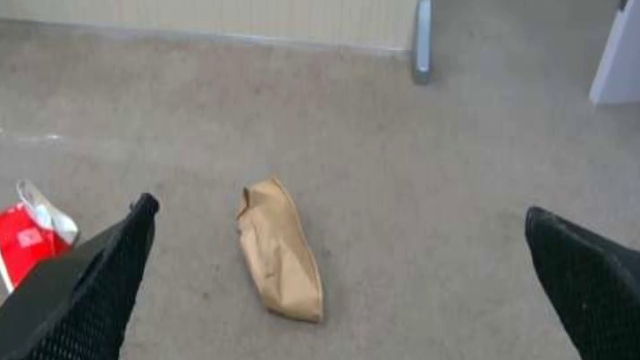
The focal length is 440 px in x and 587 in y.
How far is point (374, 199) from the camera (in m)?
0.724
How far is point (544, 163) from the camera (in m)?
0.819
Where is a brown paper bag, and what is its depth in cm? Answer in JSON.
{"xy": [282, 253], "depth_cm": 55.4}
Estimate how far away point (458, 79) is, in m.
1.039
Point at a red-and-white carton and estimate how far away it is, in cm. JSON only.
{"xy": [27, 238], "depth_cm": 58.9}
